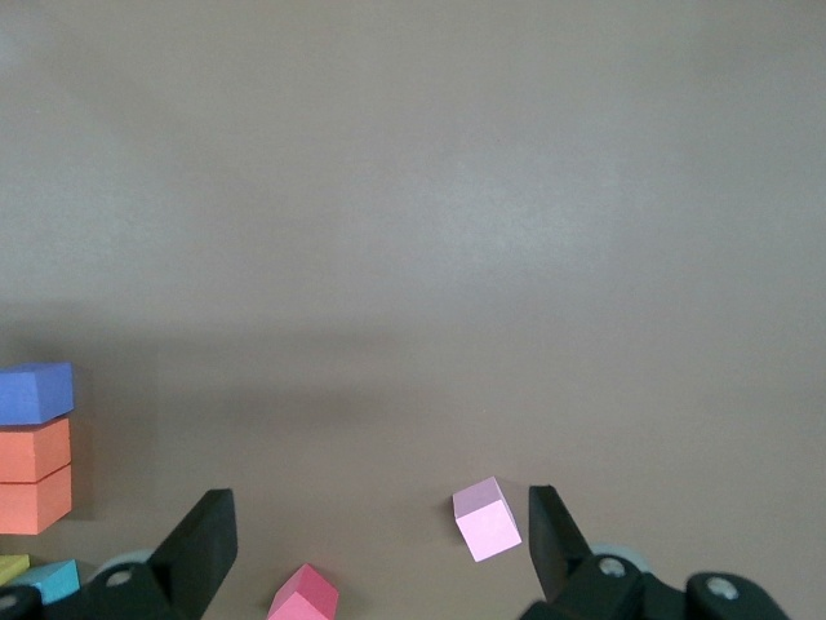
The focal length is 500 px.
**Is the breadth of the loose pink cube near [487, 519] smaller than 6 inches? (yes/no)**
Yes

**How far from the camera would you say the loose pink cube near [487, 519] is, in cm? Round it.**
Approximately 59 centimetres.

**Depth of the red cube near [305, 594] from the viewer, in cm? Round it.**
About 60 centimetres.

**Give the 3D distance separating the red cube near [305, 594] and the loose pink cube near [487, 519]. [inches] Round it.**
9 inches

